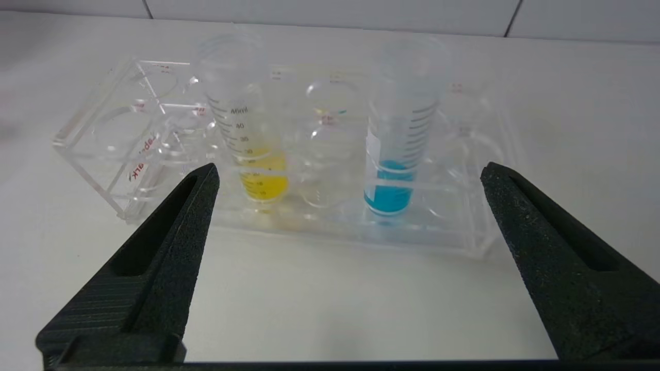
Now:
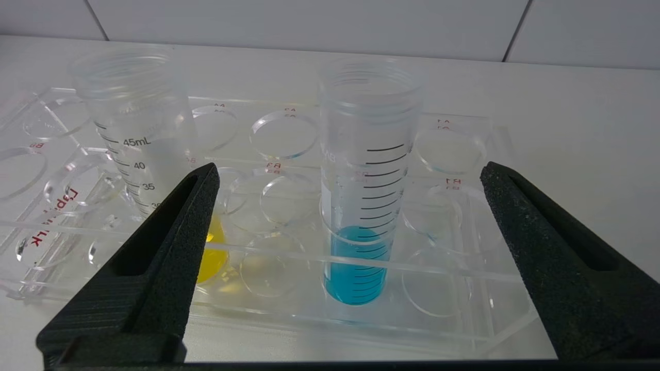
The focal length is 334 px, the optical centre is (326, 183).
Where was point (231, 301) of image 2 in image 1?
[297, 209]
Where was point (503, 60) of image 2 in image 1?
[505, 35]
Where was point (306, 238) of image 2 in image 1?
[349, 168]
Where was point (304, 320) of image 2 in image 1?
[352, 222]
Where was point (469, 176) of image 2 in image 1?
[477, 125]
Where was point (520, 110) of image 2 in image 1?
[518, 76]
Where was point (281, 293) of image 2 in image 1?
[333, 204]
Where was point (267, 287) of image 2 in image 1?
[323, 200]
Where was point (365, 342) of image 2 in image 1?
[396, 236]
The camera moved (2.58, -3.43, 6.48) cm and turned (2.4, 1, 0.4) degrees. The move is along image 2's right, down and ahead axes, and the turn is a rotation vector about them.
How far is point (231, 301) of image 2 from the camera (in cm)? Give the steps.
Same point in image 1: (297, 209)
Lens distortion: small
Without the rotation = (297, 209) rotated by (-2.4, -1, -0.4) degrees = (291, 223)
Shift in y = 223 - 301 = -78 px
Pixels from centre = 223 - 183 = 40 px
Depth = (focal length * move down - pixels from centre * move ahead) / shift = (334 * (-3.43) - 40 * 6.48) / (-78) = (-1145.62 - 259.2) / (-78) = -1404.82 / (-78) = 18.0 cm
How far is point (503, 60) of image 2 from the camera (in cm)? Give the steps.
Same point in image 1: (505, 35)
Lens distortion: small
Without the rotation = (505, 35) rotated by (-2.4, -1, -0.4) degrees = (494, 51)
Shift in x = 494 - 503 = -9 px, too small to triangulate
Estimated depth: about 32.1 cm
